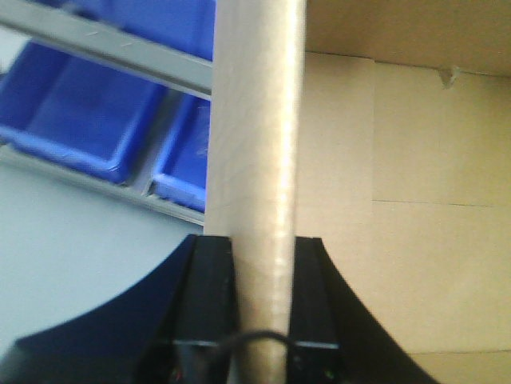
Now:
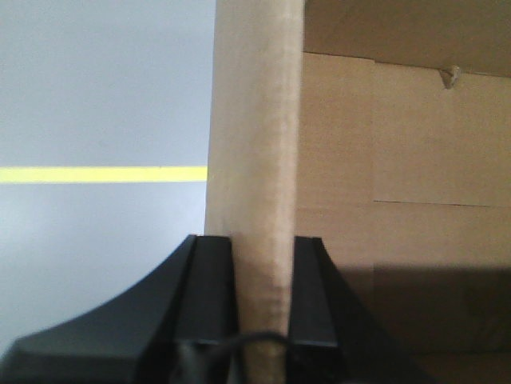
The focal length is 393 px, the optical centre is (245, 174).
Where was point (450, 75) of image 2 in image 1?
[450, 75]
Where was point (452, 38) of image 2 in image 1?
[454, 38]
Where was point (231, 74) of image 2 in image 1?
[232, 74]
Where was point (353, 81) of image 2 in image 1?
[354, 80]
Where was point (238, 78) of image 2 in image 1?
[240, 78]
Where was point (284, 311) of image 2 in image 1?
moved
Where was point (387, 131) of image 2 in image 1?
[388, 131]
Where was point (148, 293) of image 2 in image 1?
on the gripper
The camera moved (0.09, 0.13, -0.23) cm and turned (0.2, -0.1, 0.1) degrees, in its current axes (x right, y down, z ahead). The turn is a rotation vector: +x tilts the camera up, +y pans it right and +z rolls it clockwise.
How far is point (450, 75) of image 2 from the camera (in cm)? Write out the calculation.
In image 1: (450, 75)
Lens distortion: small
Without the rotation = (450, 75) rotated by (-0.2, 0.1, -0.1) degrees = (451, 76)
Shift in x = 451 - 450 = 1 px, too small to triangulate
Estimated depth: about 36.6 cm
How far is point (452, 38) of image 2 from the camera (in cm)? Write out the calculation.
In image 1: (454, 38)
Lens distortion: small
Without the rotation = (454, 38) rotated by (-0.2, 0.1, -0.1) degrees = (454, 39)
Shift in x = 454 - 452 = 2 px, too small to triangulate
Estimated depth: about 31.1 cm
